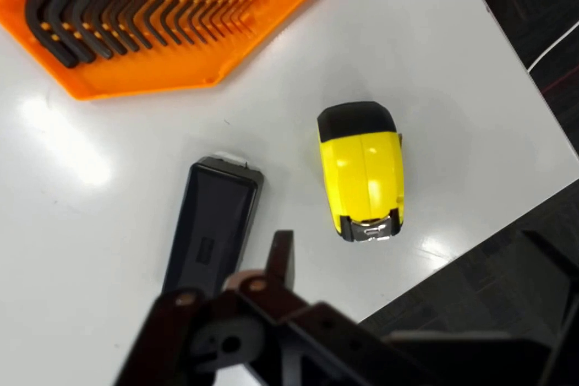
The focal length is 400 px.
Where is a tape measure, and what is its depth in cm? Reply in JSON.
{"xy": [362, 172], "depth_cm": 22.4}
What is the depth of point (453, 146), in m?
0.30
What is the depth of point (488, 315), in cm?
154.0
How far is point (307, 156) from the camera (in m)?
0.30
